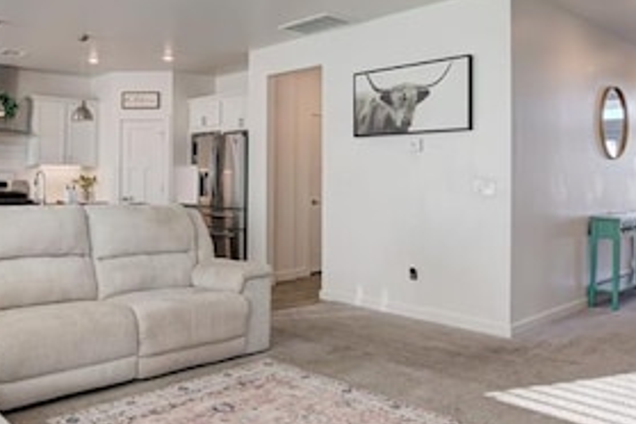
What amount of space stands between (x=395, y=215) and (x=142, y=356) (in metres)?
2.66

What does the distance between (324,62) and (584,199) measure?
265 cm

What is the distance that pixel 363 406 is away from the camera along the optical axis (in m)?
3.10

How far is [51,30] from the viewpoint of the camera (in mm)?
5434

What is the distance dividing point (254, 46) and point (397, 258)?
8.83 ft

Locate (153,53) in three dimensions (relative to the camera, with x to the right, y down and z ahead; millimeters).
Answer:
(-1860, -1780, 6464)

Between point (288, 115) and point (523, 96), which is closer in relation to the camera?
point (523, 96)

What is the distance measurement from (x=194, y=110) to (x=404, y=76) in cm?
329

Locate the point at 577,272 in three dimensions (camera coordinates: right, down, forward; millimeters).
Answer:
(2226, 510, 5516)

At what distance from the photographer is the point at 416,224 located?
5.14 metres

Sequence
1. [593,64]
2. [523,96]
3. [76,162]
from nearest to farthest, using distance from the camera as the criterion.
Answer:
1. [523,96]
2. [593,64]
3. [76,162]

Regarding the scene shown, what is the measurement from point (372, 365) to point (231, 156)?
3.57 meters

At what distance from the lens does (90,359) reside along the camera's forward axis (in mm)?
3109

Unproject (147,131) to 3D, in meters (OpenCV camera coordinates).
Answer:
(-2.26, -1.06, 7.56)

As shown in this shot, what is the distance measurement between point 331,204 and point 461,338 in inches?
73.0

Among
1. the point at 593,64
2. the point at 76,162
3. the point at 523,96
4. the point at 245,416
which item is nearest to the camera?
the point at 245,416

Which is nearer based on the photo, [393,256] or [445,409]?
[445,409]

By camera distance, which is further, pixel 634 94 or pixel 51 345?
pixel 634 94

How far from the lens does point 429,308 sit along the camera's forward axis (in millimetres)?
5056

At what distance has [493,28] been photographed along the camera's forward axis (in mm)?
4561

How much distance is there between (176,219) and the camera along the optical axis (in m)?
4.15

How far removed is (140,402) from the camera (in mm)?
3039

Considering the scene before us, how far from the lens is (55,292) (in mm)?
3377
